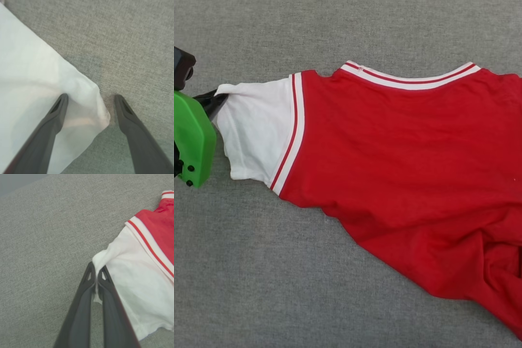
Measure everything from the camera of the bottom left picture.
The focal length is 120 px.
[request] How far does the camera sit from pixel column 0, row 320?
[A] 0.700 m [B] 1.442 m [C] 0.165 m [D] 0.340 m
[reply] [C] 0.165 m
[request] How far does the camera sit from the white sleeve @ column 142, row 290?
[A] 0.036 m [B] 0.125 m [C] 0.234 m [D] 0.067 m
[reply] [B] 0.125 m
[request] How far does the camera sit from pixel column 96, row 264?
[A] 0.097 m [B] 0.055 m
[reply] [A] 0.097 m
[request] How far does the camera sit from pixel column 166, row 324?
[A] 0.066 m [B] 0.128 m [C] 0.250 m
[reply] [B] 0.128 m
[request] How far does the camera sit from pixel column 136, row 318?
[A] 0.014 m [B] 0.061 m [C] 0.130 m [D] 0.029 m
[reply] [C] 0.130 m
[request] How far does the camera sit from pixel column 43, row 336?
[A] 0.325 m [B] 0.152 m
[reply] [B] 0.152 m
